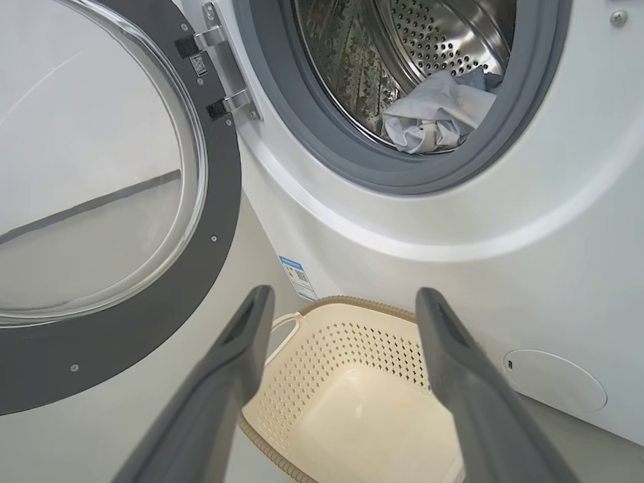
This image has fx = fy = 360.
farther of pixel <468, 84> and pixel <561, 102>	Pixel <468, 84>
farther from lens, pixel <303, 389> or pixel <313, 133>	Pixel <303, 389>
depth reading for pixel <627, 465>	336 mm
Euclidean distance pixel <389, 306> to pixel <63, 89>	422 mm
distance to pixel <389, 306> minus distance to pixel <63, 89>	122 mm
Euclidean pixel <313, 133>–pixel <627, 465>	482 mm
